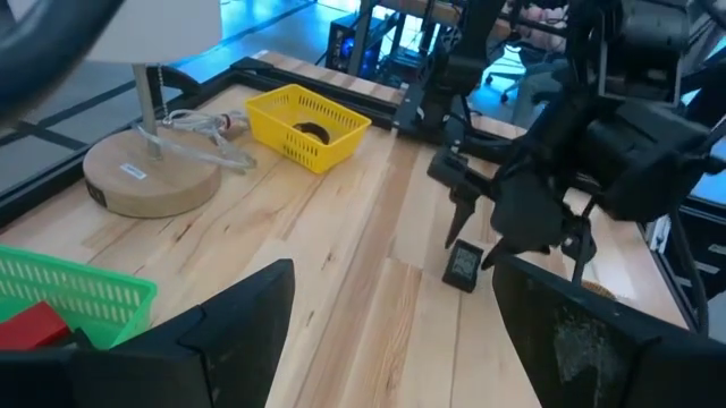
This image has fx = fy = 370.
fingertips to the red block, full move in tool frame pls
Use mm. left 256 millimeters / down 122 millimeters / forward 127 millimeters
